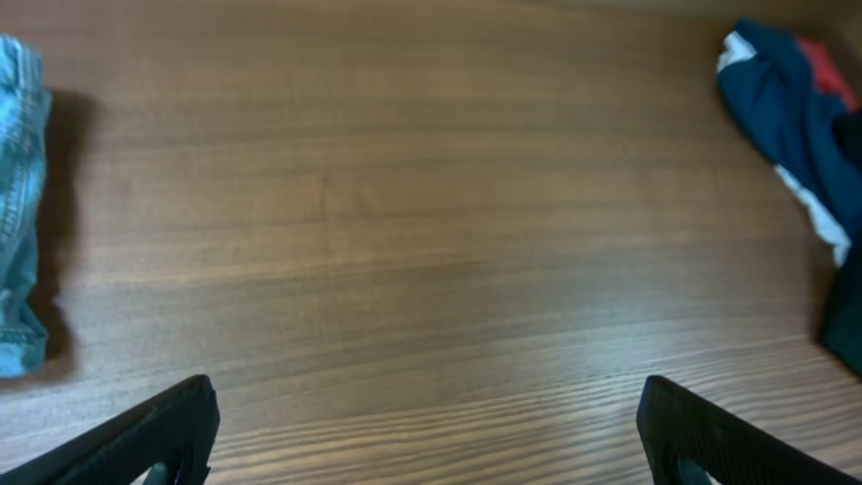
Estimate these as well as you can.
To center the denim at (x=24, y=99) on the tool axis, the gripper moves 31.1 cm left and 2.6 cm up.
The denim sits 33.1 cm from the camera.
